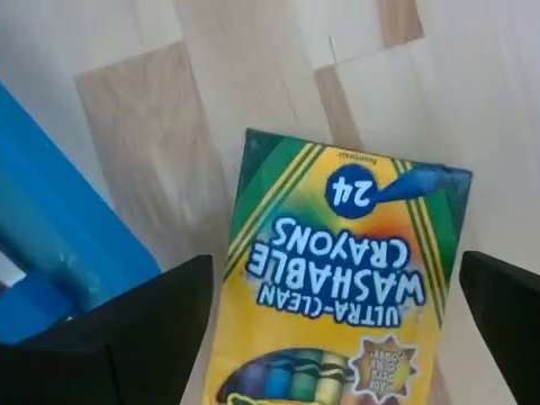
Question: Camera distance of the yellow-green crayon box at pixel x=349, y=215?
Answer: 4.4 inches.

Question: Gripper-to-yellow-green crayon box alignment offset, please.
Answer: Right: 0.1 inches / up: 0.6 inches.

